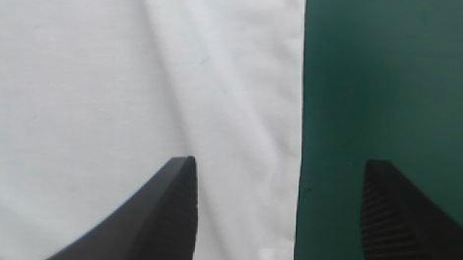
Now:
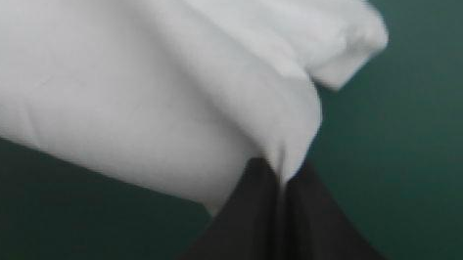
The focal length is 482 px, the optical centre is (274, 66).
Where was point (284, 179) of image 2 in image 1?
on the gripper
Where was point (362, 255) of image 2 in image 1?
on the gripper
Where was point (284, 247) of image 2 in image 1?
on the gripper
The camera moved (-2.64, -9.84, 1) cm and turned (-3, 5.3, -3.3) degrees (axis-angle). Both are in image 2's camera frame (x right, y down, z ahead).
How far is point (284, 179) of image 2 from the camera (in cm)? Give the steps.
Same point in image 1: it moves with the camera, so can't triangulate
Estimated depth ≈ 10.6 cm
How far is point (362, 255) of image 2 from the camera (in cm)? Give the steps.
Same point in image 1: it moves with the camera, so can't triangulate
Estimated depth ≈ 7.8 cm
